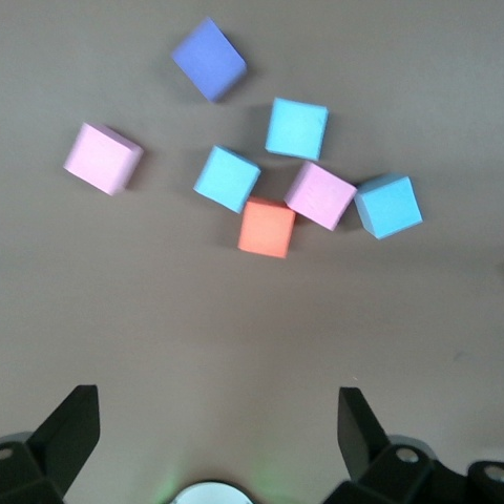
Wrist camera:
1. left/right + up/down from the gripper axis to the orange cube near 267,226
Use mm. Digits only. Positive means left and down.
[-39, -69]
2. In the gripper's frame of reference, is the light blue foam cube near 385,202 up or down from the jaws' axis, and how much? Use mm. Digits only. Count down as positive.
-99
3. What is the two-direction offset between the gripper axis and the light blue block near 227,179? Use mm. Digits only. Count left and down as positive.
[10, -127]
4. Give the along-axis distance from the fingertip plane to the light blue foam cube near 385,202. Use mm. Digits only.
346
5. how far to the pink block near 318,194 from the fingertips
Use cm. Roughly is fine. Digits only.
38
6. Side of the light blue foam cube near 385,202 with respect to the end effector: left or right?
right
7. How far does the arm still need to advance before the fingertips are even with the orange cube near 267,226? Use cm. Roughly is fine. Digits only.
35
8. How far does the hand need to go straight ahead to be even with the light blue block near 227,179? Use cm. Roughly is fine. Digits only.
34
